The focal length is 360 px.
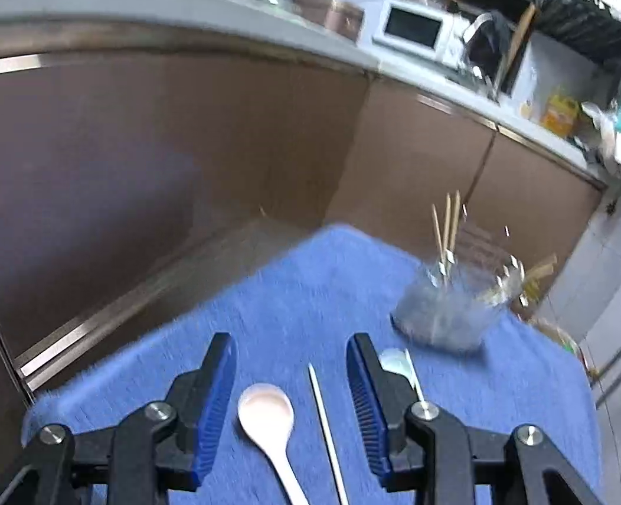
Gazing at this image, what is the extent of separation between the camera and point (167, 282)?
0.508m

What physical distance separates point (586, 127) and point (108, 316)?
1.698 m

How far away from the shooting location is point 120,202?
1.165 feet

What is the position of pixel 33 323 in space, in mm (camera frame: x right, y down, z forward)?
(-287, 76, 291)

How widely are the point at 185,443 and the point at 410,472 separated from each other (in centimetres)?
4.9

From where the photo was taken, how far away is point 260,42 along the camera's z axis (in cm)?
44.1

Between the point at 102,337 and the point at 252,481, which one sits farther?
the point at 102,337

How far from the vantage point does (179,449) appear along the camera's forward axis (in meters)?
0.066

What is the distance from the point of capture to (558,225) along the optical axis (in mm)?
1035

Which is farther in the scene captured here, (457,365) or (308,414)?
(457,365)

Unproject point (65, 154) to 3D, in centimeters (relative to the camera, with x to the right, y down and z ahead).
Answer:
(-21.2, -8.5, 25.5)

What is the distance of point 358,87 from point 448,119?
32.0cm

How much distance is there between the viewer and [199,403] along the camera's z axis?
79 mm

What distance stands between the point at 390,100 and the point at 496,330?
0.845m

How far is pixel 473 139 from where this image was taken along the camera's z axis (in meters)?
1.052

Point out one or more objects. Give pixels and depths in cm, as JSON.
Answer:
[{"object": "pink spoon", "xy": [277, 446], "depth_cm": 28.2}, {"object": "single chopstick", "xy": [332, 452], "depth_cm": 30.1}, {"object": "blue towel", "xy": [274, 316], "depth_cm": 44.0}]

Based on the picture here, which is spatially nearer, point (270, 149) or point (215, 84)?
point (215, 84)

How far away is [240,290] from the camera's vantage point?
46.2cm
